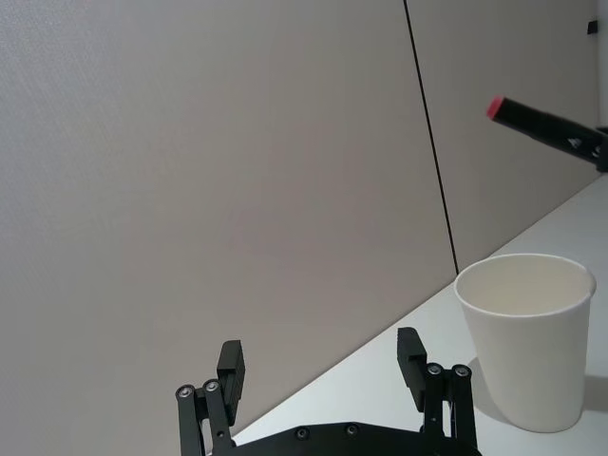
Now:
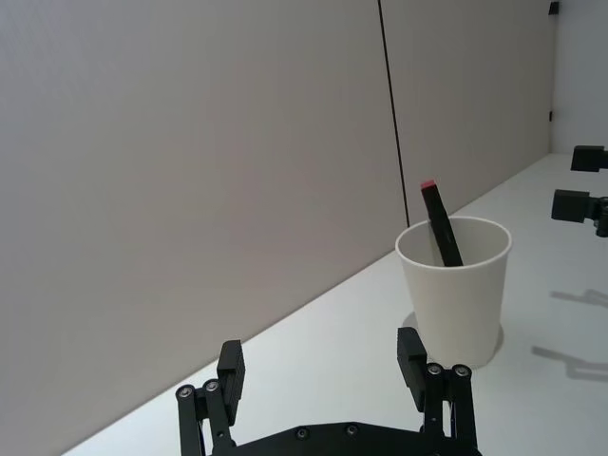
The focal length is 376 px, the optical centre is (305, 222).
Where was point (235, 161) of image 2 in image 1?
[272, 205]
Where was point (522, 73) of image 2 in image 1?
[564, 95]
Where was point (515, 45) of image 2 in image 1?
[555, 67]
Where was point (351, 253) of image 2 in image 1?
[397, 294]
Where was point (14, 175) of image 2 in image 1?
[53, 230]
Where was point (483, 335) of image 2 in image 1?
[565, 393]
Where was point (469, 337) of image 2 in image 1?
[549, 395]
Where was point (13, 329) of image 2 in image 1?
[49, 391]
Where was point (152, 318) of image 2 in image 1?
[190, 374]
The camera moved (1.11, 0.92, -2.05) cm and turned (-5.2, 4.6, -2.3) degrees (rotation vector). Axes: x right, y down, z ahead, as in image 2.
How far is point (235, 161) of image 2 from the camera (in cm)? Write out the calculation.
Match in image 1: (272, 205)
Lens distortion: small
Corrected for the turn = (272, 205) rotated by (5.2, -4.6, 2.3) degrees = (242, 168)
Parallax in x = 242 - 235 = 7 px, too small to triangulate
Depth by eye: about 37.8 cm
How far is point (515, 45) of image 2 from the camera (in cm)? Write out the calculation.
Match in image 1: (555, 67)
Lens distortion: small
Corrected for the turn = (555, 67) rotated by (5.2, -4.6, 2.3) degrees = (529, 44)
Parallax in x = 529 - 515 = 14 px
Pixels from centre = 529 - 305 = 224 px
Depth = (focal length * move right - pixels from centre * move ahead) / parallax = (376 * 1.11 - 224 * (-2.05)) / 14 = (417.36 - (-459.2)) / 14 = 876.56 / 14 = 62.6 cm
